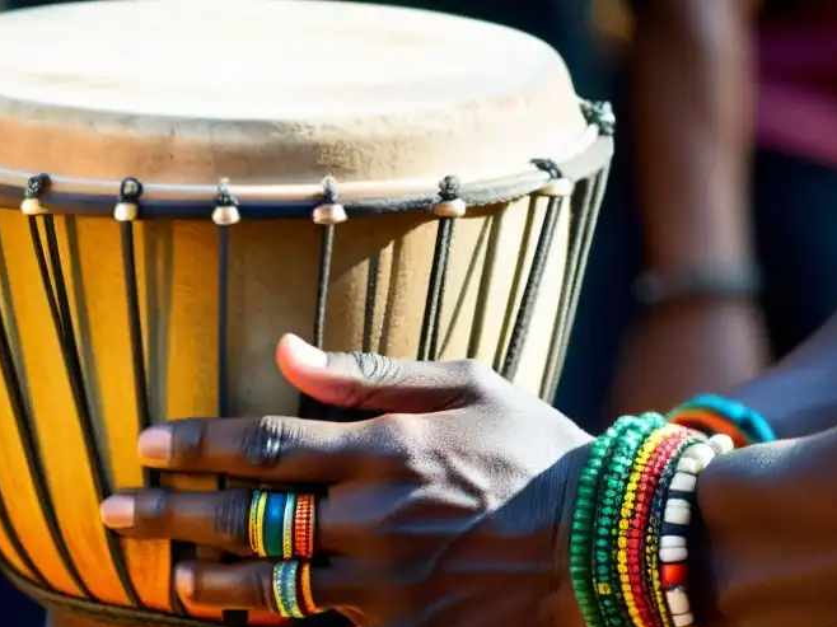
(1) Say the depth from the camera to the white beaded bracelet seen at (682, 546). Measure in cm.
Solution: 98.6 cm.
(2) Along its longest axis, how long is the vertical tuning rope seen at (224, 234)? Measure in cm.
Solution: 16.2 cm.
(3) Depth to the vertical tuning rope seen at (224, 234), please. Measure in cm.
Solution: 102.5 cm.
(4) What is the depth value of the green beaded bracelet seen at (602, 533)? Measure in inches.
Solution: 39.1 in.
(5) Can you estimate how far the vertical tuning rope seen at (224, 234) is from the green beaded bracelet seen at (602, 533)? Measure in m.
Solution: 0.177 m.
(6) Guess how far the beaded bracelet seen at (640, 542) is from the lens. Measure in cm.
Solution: 98.8 cm.
